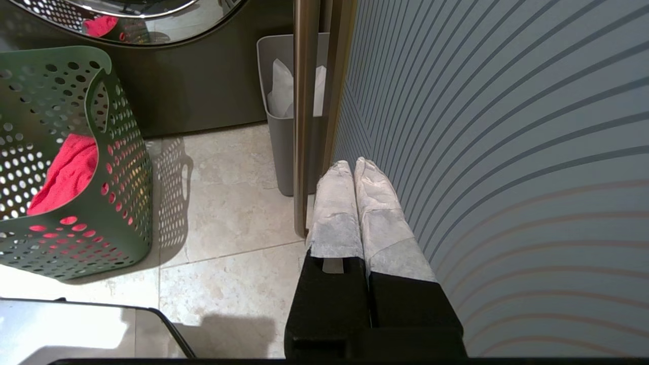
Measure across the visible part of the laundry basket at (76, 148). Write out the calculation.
Physical size ~ 46.5 cm
Edges: (76, 46), (76, 277)
Size in pixels = 277 - 46 = 231 px
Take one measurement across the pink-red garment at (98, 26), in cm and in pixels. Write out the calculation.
Physical size ~ 6.2 cm
Edges: (86, 30), (117, 22)
Size in pixels = sqrt((117 - 86)**2 + (30 - 22)**2) = 32 px
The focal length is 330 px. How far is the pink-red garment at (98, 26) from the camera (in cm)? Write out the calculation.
Depth = focal length * physical size / size in pixels = 330 * 6.2 / 32 = 63.9 cm
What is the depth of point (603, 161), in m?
0.140
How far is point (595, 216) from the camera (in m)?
0.148
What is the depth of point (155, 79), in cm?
75.4
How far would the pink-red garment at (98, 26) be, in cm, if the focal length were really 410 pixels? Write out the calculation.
Depth = focal length * physical size / size in pixels = 410 * 6.2 / 32 = 79.4 cm
